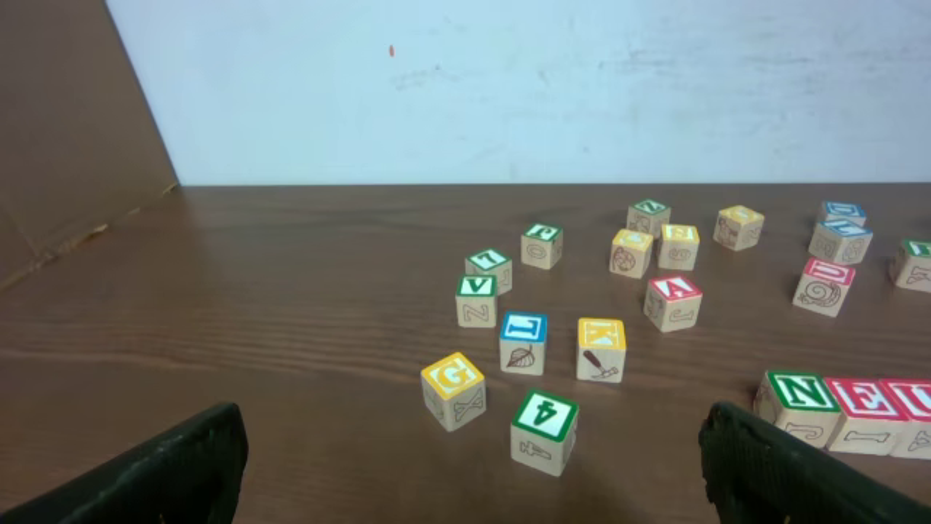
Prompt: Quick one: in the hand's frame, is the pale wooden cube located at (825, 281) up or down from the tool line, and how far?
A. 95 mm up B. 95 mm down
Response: B

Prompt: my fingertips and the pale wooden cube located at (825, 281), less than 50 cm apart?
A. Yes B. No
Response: A

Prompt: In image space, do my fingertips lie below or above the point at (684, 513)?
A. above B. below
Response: A

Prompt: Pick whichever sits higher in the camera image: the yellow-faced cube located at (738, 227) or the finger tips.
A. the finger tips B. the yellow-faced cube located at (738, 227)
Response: B

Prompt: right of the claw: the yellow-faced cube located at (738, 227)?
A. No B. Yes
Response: B

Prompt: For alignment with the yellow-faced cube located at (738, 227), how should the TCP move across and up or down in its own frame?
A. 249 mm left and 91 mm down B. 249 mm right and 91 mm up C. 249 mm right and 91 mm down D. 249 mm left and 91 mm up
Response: C

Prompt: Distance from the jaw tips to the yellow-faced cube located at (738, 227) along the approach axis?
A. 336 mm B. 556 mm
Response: A

